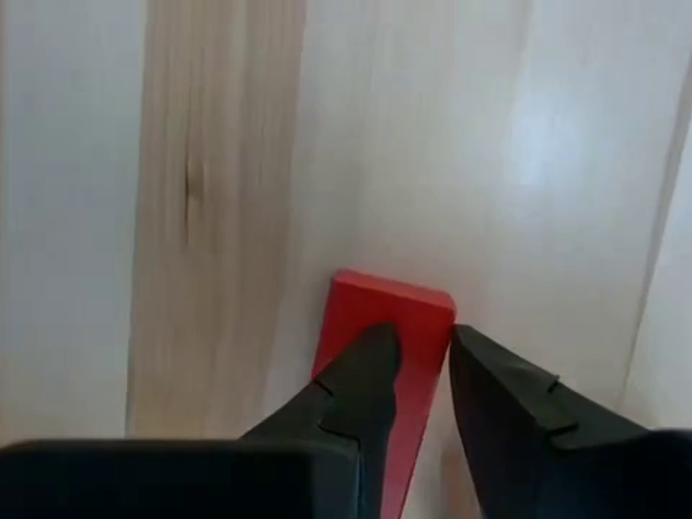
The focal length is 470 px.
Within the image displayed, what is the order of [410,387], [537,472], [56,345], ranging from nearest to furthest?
1. [537,472]
2. [410,387]
3. [56,345]

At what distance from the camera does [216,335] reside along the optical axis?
0.410ft

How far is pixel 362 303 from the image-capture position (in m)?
0.109

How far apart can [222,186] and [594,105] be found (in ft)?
0.305

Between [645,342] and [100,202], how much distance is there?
145mm

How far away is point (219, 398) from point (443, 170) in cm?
8.4

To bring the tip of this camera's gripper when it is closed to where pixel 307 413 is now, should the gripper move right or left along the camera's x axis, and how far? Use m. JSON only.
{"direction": "left", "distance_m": 0.023}

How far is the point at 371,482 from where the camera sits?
78 mm

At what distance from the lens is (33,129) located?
0.121m

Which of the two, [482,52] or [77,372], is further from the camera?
[77,372]

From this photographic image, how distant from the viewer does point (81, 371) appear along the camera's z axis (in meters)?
0.129

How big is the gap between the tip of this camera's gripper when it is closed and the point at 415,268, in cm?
2.0

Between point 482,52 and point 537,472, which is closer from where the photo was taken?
point 537,472

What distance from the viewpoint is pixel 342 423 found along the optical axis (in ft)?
0.203

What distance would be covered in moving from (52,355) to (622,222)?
153 mm

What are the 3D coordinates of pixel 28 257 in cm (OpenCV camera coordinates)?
(-8.2, -0.1, 12.6)

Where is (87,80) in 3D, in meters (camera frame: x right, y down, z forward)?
(-0.063, -0.044, 0.118)

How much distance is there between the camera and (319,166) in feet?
0.381

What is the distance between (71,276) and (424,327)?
92 mm

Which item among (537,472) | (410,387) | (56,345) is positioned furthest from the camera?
(56,345)

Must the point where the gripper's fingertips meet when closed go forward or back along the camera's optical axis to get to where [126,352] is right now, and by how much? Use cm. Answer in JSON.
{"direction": "forward", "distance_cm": 2.0}

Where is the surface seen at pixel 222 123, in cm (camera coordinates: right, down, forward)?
(-3.0, -3.3, 11.7)

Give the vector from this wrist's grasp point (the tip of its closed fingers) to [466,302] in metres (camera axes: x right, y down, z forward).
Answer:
(0.013, -0.009, 0.010)

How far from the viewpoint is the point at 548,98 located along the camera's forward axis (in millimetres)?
109

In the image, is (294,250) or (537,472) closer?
(537,472)

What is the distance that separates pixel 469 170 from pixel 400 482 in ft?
0.256

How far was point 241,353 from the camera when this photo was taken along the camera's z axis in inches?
4.92
